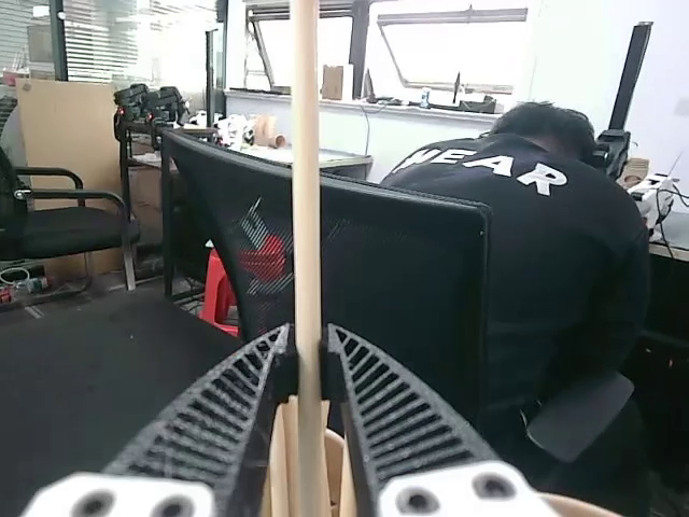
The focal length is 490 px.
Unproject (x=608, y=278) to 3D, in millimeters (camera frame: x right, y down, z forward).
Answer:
(398, 38, 721)

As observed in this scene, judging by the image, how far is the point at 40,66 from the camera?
2.295 meters

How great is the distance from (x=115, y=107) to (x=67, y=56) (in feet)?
1.436

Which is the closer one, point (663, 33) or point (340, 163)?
point (663, 33)

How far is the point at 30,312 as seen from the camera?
1938 millimetres

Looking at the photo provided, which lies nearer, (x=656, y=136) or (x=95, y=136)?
(x=656, y=136)

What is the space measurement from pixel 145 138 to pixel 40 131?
1.330 ft

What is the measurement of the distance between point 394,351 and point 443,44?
6.789 feet

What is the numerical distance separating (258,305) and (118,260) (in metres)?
1.917

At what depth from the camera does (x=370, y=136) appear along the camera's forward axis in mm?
2437

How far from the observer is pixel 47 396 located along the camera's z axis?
429 millimetres

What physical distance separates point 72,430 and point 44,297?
1.959 meters

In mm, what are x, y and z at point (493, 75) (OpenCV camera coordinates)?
(678, -772, 2139)

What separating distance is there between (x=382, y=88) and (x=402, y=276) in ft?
7.244

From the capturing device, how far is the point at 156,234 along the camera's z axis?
2438mm

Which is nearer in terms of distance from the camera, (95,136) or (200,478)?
(200,478)

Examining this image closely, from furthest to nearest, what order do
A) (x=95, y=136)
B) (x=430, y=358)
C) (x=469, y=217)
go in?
1. (x=95, y=136)
2. (x=430, y=358)
3. (x=469, y=217)

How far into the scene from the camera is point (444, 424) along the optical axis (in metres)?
0.092

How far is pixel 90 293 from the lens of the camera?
2.126 metres

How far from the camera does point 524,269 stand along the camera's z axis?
25.70 inches

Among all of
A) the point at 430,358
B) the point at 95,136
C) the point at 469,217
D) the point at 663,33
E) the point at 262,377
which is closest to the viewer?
the point at 262,377

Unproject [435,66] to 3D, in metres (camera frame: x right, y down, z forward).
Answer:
(0.455, -0.873, 2.292)

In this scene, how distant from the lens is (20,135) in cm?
199.2
